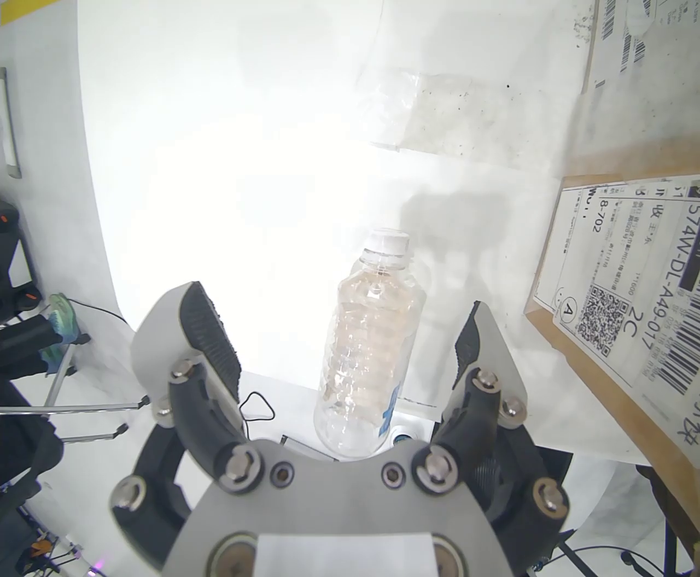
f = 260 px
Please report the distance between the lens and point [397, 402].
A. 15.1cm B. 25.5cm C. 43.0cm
B
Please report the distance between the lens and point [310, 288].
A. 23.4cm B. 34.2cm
A
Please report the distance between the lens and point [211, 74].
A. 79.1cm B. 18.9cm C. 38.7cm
B
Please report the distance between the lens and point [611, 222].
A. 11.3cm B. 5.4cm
A
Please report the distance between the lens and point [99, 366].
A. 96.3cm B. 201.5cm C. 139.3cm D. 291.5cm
C
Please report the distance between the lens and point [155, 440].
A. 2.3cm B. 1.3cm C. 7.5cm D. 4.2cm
C
